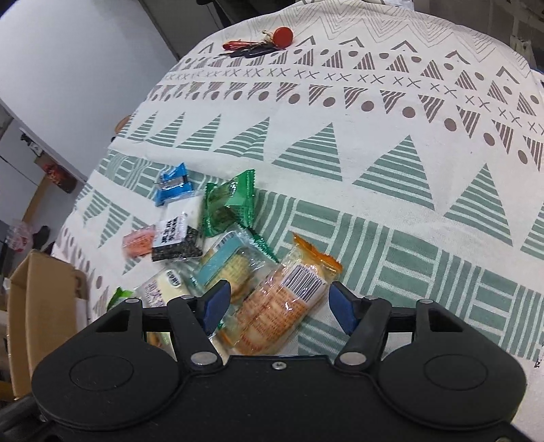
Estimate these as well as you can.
(1) What is the distance between the camera and the orange-wrapped biscuit sleeve at pixel [284, 299]? No need to be exact. Spell it out.
Solution: six inches
(2) Which has the lower depth value, point [136, 168] or point [425, 273]?
Solution: point [425, 273]
(3) Depth ordering question: point [200, 119] in front of point [201, 230] relative to the camera? Return a boolean.
Solution: false
